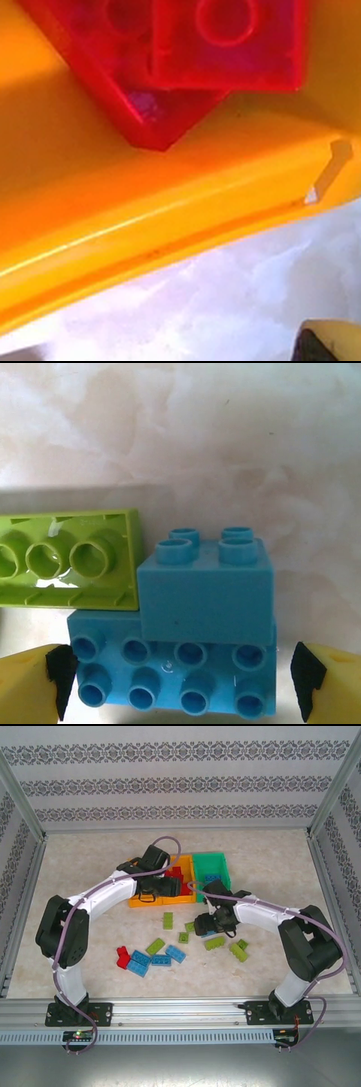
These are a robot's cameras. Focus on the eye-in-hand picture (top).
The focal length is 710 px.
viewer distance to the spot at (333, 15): 16.7 centimetres
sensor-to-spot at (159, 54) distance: 16.3 centimetres
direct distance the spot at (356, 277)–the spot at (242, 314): 4.0 centimetres
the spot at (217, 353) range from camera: 22.0 centimetres
